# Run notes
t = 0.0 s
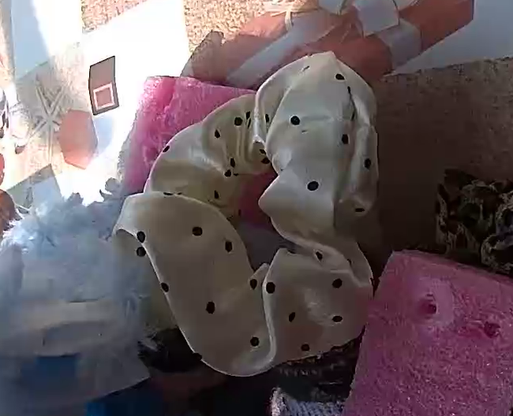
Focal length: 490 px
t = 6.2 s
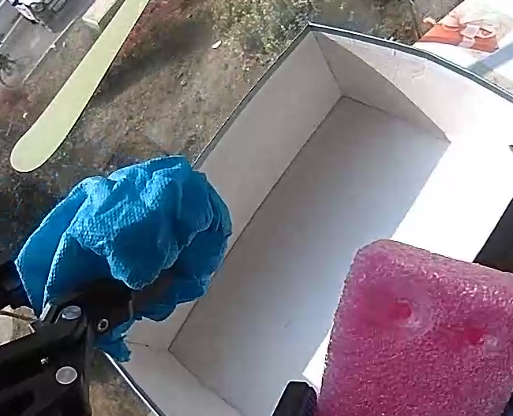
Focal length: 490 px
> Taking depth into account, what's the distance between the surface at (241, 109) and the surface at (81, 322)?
22.9 centimetres
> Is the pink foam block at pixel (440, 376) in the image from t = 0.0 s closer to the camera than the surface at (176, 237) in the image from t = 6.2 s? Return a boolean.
true
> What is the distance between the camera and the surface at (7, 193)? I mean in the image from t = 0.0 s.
28.0 centimetres
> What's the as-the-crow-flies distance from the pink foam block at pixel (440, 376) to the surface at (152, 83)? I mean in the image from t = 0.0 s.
14.9 centimetres
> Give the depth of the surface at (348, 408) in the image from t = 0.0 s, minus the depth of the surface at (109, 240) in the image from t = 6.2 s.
-3.0 centimetres
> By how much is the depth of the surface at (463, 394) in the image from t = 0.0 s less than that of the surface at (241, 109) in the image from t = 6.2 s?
24.7 centimetres
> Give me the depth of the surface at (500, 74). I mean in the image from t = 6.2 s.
37.6 centimetres
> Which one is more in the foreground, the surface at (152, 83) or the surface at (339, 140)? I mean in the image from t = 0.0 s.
the surface at (339, 140)
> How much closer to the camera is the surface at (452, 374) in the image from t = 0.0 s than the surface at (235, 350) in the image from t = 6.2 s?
28.1 centimetres
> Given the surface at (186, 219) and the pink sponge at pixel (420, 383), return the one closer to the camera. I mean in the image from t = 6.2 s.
the pink sponge at pixel (420, 383)
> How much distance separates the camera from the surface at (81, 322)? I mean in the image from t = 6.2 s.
15.6 centimetres
